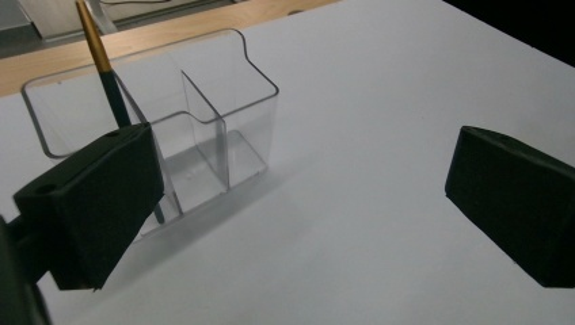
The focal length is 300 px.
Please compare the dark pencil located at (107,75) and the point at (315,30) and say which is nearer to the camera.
dark pencil located at (107,75)

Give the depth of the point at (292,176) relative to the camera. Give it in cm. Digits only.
25.9

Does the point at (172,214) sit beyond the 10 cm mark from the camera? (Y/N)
Y

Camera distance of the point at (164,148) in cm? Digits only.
16.0

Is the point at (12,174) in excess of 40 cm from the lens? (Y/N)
N

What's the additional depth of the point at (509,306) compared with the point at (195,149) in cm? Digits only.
3.4

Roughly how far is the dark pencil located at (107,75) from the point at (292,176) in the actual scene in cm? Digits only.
15.4

